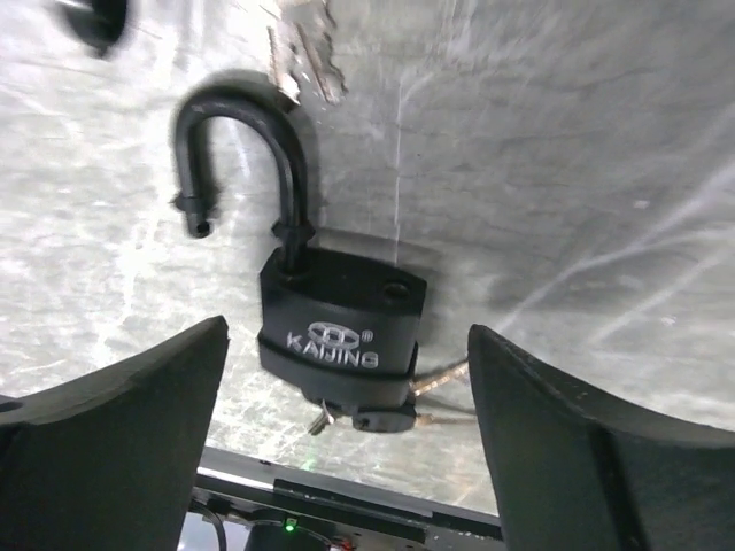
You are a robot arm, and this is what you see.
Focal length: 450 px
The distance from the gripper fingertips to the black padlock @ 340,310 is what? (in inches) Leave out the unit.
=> 0.6
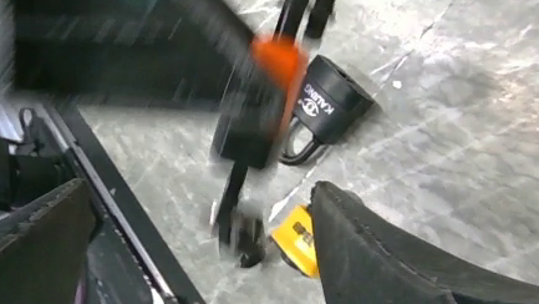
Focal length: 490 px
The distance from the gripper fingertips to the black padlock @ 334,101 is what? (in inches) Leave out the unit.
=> 9.5
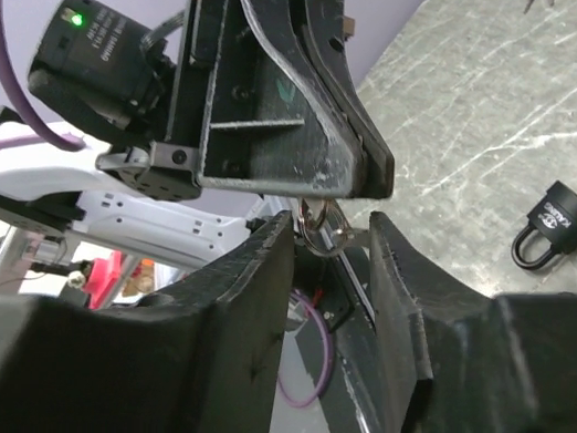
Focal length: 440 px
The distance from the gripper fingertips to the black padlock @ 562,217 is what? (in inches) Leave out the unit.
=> 12.8
